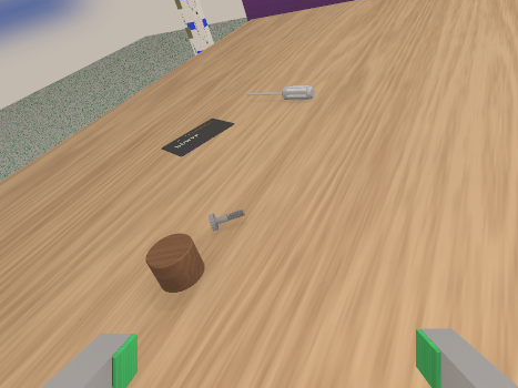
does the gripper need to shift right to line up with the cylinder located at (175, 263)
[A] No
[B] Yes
[A]

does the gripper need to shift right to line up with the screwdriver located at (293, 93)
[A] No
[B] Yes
[B]

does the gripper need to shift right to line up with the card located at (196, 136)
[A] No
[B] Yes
[A]

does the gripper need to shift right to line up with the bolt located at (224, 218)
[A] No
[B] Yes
[A]

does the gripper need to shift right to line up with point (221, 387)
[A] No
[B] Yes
[A]

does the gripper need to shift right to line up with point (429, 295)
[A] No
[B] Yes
[B]

